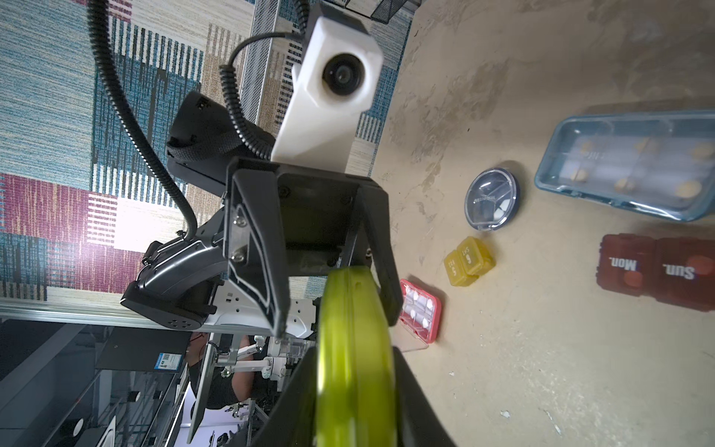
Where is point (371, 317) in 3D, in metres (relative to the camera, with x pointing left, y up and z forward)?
(-0.006, -0.029, 0.080)

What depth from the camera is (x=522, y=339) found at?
26.1 cm

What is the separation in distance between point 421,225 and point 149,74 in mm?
731

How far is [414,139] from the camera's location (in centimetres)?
55.6

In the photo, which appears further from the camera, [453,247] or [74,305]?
[74,305]

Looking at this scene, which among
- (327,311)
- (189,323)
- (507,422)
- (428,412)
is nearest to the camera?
(428,412)

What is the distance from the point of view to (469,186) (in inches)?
14.61

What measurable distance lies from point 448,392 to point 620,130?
326 mm

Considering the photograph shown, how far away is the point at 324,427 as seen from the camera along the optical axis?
0.214ft

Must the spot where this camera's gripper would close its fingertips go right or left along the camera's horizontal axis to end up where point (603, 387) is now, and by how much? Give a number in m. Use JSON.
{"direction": "right", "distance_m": 0.194}

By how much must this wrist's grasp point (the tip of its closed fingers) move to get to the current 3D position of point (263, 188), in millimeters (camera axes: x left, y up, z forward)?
(49, 67, 38)

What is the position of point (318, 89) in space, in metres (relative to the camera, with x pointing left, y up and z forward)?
(0.019, 0.066, 0.136)

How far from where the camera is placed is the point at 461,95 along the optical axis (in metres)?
0.426

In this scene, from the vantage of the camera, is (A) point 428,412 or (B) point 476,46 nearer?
(A) point 428,412

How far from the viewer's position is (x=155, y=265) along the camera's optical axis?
1.029ft

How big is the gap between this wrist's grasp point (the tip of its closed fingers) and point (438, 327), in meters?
0.325

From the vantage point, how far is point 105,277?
0.713 meters

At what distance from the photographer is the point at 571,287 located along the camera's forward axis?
0.748 ft

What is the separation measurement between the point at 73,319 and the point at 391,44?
114.0cm

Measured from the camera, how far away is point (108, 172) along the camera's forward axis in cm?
64.7

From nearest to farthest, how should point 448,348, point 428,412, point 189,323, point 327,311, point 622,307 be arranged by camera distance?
point 428,412 < point 327,311 < point 622,307 < point 448,348 < point 189,323

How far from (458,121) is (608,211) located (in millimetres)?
259

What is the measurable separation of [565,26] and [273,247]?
0.382 meters

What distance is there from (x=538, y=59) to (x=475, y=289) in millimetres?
274

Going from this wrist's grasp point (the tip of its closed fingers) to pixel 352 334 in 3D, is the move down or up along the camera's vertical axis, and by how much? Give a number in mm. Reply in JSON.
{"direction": "up", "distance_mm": 19}

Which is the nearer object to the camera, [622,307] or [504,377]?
[622,307]

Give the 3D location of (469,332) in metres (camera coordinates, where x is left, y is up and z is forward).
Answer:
(-0.150, -0.134, 0.324)
